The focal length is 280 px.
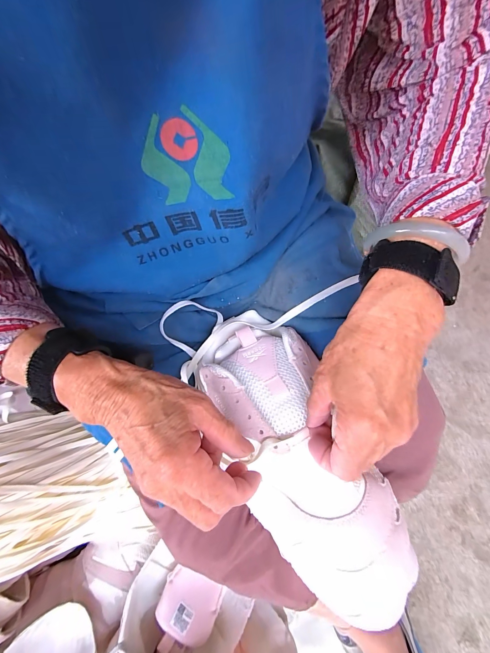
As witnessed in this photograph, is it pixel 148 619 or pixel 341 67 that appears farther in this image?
pixel 148 619

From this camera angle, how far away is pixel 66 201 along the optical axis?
0.190m

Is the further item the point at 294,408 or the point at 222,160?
the point at 294,408

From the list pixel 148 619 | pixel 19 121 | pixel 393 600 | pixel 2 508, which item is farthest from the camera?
pixel 148 619

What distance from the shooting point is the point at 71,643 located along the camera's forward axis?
15.27 inches

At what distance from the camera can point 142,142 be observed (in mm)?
188

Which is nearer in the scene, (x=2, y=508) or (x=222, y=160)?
(x=222, y=160)

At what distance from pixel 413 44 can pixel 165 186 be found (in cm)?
19.4

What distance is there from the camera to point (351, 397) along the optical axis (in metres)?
0.171

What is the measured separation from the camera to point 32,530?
372mm

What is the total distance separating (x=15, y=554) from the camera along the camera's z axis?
359 mm

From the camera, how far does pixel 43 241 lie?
21.2 centimetres

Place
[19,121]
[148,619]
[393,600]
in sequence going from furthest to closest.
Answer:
1. [148,619]
2. [393,600]
3. [19,121]

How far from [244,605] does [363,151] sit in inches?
23.08

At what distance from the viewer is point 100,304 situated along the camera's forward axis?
29.4 cm

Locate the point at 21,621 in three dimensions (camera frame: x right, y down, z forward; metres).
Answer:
(-0.341, 0.449, 0.422)

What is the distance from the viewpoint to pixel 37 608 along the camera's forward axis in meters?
0.435

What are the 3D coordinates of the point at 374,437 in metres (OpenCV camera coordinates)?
(0.077, 0.066, 0.163)

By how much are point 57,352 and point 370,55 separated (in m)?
0.320

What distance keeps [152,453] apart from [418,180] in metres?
0.247

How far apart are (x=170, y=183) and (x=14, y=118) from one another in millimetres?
94

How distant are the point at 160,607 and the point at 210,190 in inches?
21.07

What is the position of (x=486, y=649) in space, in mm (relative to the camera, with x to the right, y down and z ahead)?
(445, 597, 510)
